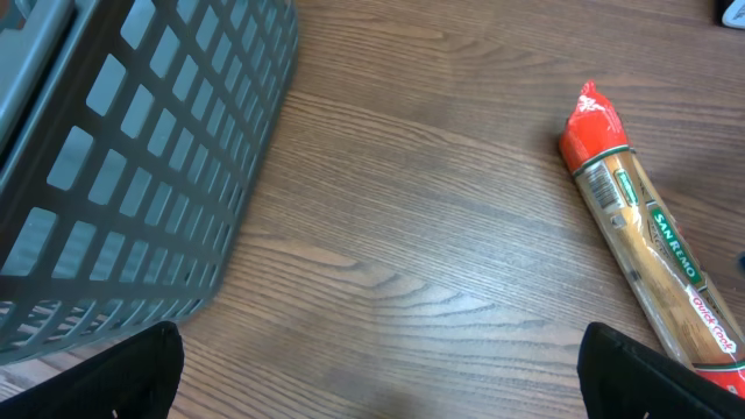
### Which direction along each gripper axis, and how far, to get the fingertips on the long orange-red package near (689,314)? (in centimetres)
25.4 cm to the right, 13.6 cm down and 16.3 cm forward

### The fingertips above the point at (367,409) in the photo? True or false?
true

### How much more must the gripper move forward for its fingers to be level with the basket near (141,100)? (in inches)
roughly 4.7 in

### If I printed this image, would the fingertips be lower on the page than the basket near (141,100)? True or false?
true

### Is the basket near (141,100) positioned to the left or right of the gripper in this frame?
left

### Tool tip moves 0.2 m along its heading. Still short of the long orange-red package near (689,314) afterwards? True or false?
false

